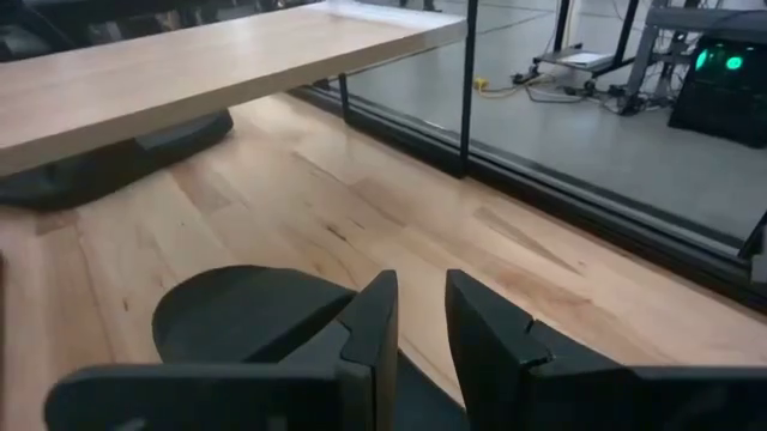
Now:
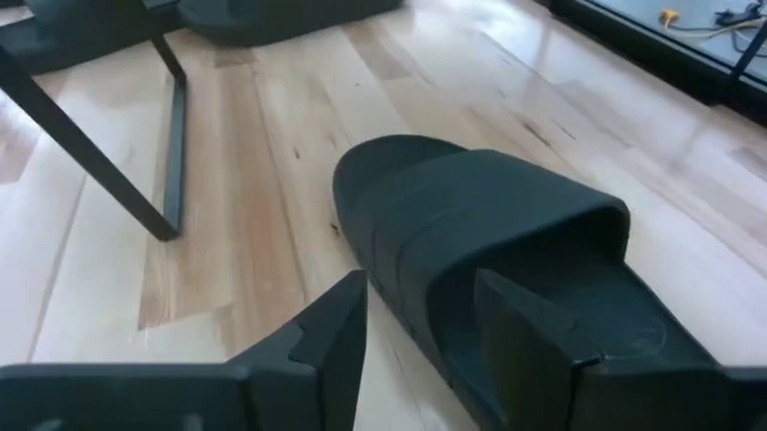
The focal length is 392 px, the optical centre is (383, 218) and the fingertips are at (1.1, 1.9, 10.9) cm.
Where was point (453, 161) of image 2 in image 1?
[254, 282]
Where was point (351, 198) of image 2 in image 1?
[163, 335]
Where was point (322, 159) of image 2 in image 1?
[149, 303]
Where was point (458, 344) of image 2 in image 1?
out of view
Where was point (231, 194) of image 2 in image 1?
[56, 366]
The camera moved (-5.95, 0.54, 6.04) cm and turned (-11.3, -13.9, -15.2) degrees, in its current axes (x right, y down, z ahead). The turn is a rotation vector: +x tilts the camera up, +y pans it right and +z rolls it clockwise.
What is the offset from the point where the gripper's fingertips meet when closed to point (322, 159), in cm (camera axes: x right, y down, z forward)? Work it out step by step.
Match in image 1: (149, 303)
Lens distortion: small
With the camera's turn undone = (149, 303) rotated by (11.3, 13.9, 15.2) degrees = (262, 175)
Shift in x = 262 − 322 = -60 px
Pixels from centre = 262 − 383 = -121 px
Depth = (focal length × move right − pixels from centre × move ahead) ÷ shift = (392 × (-5.95) − (-121) × 6.04) ÷ (-60) = (-2332.4 − (-730.84)) ÷ (-60) = -1601.56 ÷ (-60) = 26.7 cm
Right of the camera = (x − centre x) × depth ÷ focal length = (322 − 383) × 26.7 ÷ 392 = -4.2 cm
Down from the camera = (y − centre y) × depth ÷ focal length = (159 − 218) × 26.7 ÷ 392 = -4.0 cm
From the fingertips = (right, down, depth) − fingertips = (-4.2, -4.0, 26.7) − (1.1, 1.9, 10.9) = (-5.3, -5.9, 15.8) cm
Between the fingers? no
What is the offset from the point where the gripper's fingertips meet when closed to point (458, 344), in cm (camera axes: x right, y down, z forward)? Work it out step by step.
Match in image 1: out of view, so can't triangulate
Estimated depth ≈ 13.9 cm
Right of the camera = (x − centre x) × depth ÷ focal length = (458 − 383) × 13.9 ÷ 392 = 2.7 cm
Down from the camera = (y − centre y) × depth ÷ focal length = (344 − 218) × 13.9 ÷ 392 = 4.5 cm
From the fingertips = (right, down, depth) − fingertips = (2.7, 4.5, 13.9) − (1.1, 1.9, 10.9) = (1.6, 2.6, 3.0) cm
Between the fingers? no
